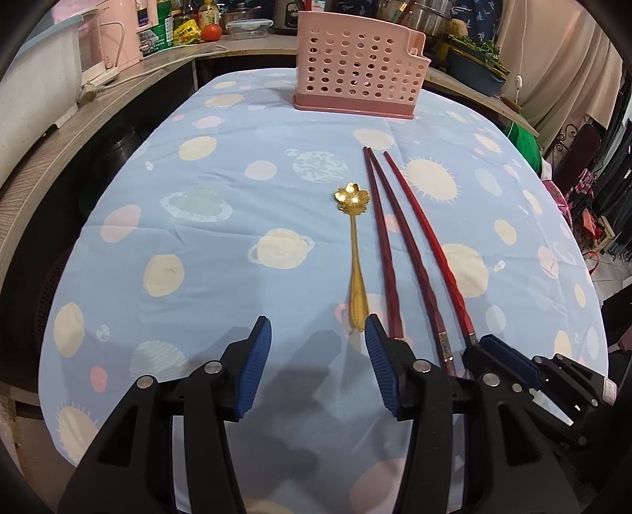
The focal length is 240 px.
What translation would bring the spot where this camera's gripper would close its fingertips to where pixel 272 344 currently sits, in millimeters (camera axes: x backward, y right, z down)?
(-3, -25, 17)

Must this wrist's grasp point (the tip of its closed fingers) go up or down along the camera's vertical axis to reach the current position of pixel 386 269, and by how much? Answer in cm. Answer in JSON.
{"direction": "up", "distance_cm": 2.6}

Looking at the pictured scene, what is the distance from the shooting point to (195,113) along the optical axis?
0.903ft

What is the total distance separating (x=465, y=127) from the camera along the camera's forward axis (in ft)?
1.12

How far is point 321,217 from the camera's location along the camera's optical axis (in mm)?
188

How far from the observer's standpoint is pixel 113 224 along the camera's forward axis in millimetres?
165

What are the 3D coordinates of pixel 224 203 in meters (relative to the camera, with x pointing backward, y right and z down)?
(-0.187, -0.075, -0.043)

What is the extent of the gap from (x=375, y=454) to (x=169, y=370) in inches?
5.18

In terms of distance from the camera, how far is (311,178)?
8.29 inches

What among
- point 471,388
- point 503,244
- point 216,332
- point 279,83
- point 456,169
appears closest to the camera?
point 471,388

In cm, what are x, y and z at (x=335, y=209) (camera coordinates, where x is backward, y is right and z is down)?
(-19.3, 1.5, -3.8)

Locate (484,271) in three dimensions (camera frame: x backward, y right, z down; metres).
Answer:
(-0.175, 0.146, 0.013)

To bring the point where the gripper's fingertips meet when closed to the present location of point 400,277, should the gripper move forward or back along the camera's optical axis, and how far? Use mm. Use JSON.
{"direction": "forward", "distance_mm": 35}

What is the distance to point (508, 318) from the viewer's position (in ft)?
0.50

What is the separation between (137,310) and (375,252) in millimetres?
177

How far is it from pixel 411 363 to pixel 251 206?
0.16 m

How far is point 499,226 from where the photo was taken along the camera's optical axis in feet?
0.68

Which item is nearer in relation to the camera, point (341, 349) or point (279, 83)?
point (341, 349)

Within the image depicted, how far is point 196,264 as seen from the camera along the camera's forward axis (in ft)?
0.51

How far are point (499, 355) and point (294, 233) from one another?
17.2 cm

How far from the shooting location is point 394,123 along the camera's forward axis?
0.29m

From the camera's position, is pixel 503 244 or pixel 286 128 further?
pixel 286 128

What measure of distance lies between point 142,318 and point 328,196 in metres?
0.17

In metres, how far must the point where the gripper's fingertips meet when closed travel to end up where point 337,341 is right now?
0.02

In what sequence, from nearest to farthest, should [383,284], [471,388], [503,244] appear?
[471,388] < [383,284] < [503,244]

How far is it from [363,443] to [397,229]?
0.517ft
